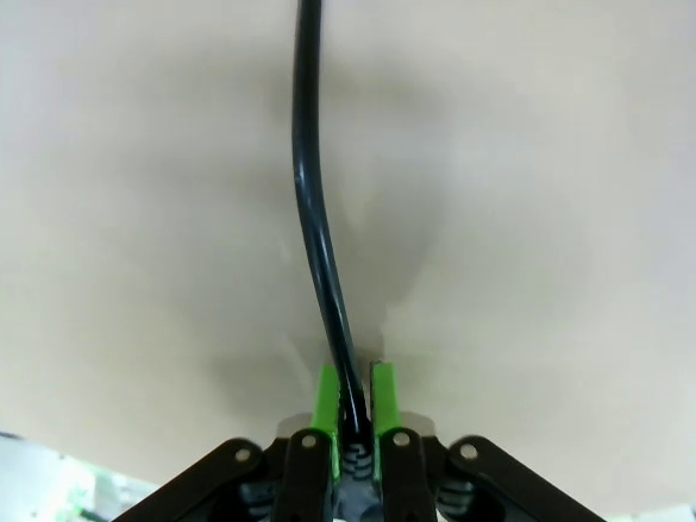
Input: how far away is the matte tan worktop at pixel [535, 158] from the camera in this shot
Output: about 135 mm
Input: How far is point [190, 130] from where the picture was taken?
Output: about 132 mm
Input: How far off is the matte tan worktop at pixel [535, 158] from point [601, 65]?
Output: about 43 mm
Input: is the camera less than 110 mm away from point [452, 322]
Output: nope
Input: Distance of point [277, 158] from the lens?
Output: about 135 mm
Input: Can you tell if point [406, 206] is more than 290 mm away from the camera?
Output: nope
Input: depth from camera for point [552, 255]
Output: about 146 mm
